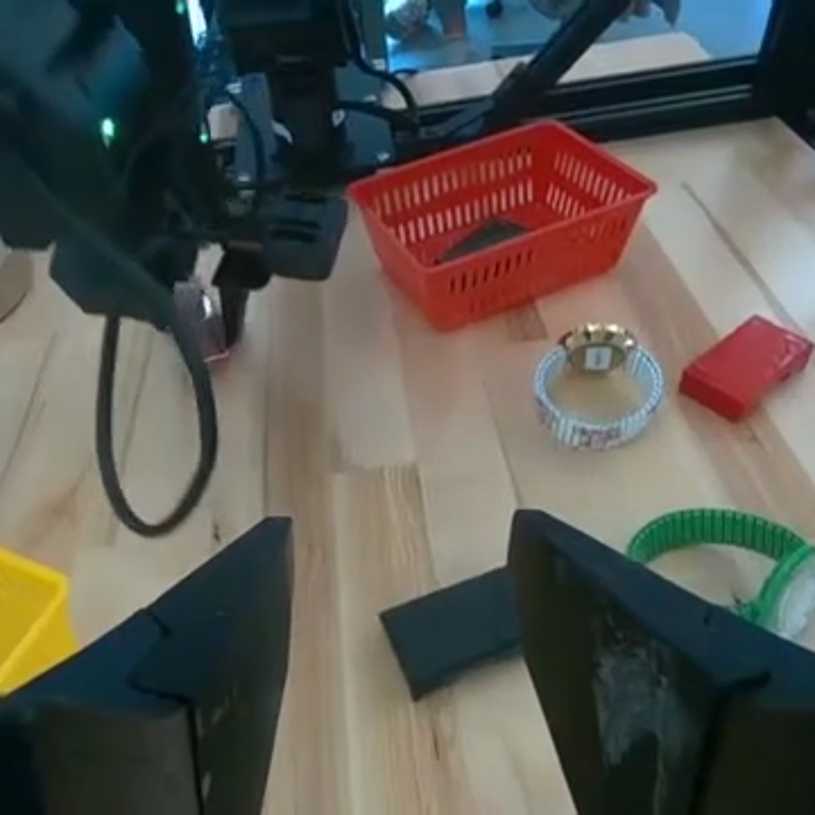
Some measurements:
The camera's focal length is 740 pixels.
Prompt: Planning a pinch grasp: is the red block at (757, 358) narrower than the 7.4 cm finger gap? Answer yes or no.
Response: yes

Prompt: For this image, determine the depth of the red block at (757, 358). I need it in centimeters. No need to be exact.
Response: approximately 37 cm

